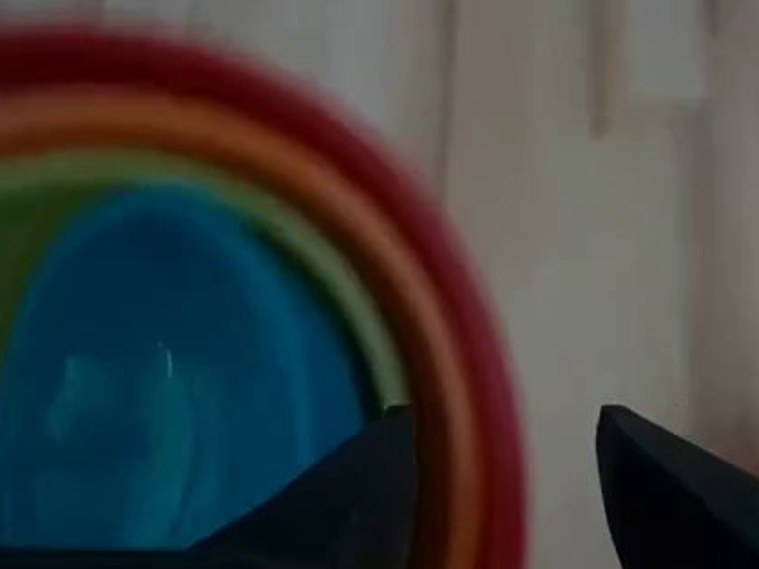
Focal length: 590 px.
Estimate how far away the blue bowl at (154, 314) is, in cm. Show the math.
Real size ≈ 10.9 cm
Opposite edges: (2, 367), (355, 367)
Size in pixels = 355 - 2 = 353 px
Depth = focal length · real size / size in pixels = 590 · 10.9 / 353 = 18.2 cm
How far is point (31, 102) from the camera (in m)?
0.168
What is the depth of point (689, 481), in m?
0.074
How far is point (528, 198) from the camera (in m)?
0.272
